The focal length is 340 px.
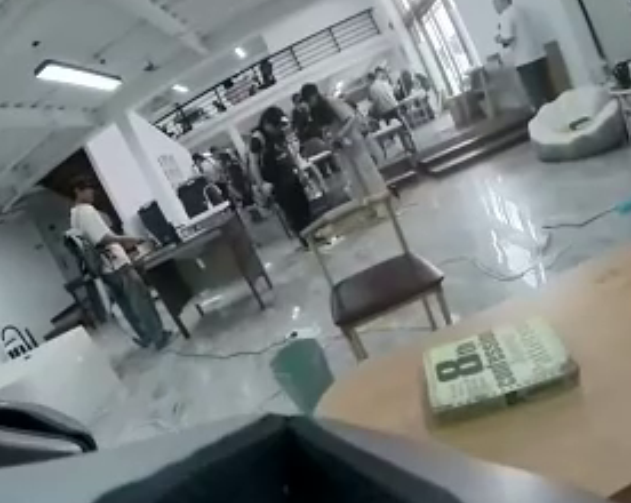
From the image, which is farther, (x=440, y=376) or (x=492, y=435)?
(x=440, y=376)

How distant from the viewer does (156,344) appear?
3.000 metres

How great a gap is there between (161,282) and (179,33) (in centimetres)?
283.3

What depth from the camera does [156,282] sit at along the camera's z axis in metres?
2.782

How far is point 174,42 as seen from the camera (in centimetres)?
363.8

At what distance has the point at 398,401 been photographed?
0.634 metres

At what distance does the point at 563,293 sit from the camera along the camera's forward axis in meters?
0.669

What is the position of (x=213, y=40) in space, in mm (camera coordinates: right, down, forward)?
(-1329, -2823, 4013)

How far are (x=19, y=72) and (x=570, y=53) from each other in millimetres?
6104

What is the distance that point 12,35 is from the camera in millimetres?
1926

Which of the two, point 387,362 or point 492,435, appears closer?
point 492,435

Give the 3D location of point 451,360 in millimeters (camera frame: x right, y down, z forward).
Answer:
(263, 210, 634)

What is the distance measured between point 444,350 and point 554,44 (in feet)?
15.650

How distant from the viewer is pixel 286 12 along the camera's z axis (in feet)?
12.775

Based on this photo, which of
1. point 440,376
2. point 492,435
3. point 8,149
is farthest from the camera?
point 8,149

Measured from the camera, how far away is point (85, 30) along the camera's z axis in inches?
98.41

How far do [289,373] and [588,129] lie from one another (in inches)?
129.68

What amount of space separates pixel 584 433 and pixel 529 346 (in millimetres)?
191

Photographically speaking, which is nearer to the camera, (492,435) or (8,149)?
(492,435)

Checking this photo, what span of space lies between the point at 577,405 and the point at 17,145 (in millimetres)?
5666

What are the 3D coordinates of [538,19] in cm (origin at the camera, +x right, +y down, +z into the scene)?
(290.1, -291.5, 348.5)

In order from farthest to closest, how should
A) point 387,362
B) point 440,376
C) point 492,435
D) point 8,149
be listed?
point 8,149
point 387,362
point 440,376
point 492,435

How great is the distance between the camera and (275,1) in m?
3.824
